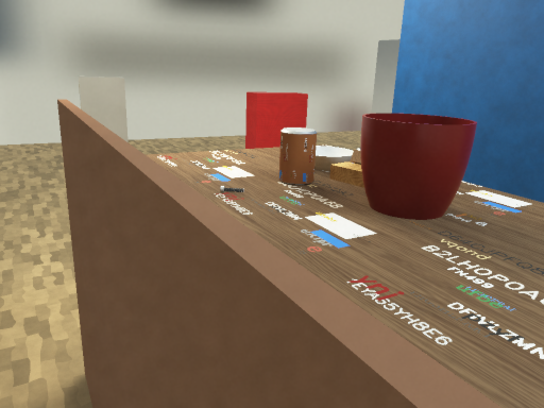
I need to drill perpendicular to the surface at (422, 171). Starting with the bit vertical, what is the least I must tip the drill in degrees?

82

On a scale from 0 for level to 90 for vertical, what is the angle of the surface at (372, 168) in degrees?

81

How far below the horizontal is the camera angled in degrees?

17

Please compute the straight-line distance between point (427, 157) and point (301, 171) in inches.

11.3

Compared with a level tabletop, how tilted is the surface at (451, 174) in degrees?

81

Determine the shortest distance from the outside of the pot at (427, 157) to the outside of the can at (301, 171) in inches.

4.8

